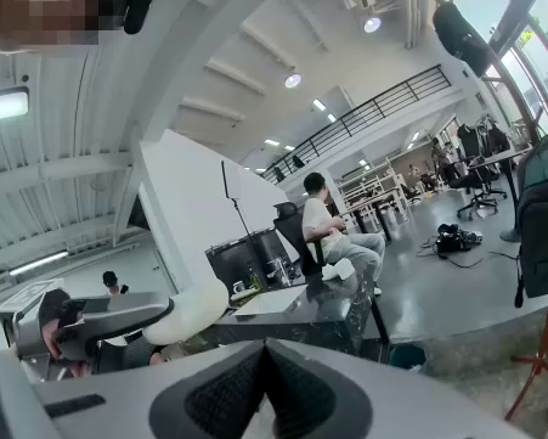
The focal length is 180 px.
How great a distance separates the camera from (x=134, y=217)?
10.174 feet

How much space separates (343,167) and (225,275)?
5869mm

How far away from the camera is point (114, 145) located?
68.59 inches

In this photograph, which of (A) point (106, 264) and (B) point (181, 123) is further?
(B) point (181, 123)

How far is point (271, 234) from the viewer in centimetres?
306.0

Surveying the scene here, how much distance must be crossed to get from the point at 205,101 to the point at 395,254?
675.2 centimetres

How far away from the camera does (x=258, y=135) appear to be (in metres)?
7.28

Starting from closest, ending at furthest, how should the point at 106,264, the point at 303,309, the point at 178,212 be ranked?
the point at 303,309, the point at 178,212, the point at 106,264

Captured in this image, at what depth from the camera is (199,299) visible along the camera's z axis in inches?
5.67

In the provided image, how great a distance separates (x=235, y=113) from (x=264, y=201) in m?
4.55

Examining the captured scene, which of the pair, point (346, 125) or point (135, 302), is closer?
point (135, 302)

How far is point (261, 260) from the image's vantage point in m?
2.78

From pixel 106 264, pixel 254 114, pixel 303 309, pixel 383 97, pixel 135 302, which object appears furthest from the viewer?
pixel 254 114

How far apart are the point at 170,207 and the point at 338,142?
5.82m

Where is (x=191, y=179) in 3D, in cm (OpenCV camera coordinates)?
(-142.9, -73.4, 305.9)

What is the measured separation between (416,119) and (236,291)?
664.9 centimetres

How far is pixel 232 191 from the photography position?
6.480 ft

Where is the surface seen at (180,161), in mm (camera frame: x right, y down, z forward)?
(-1656, -1094, 3078)

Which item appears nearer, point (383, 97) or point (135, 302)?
point (135, 302)

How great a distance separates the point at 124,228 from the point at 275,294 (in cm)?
379.1

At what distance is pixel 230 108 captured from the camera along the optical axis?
21.358 ft

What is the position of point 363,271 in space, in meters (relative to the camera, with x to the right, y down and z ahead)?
(0.416, 0.228, 0.773)

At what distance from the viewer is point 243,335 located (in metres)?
0.73
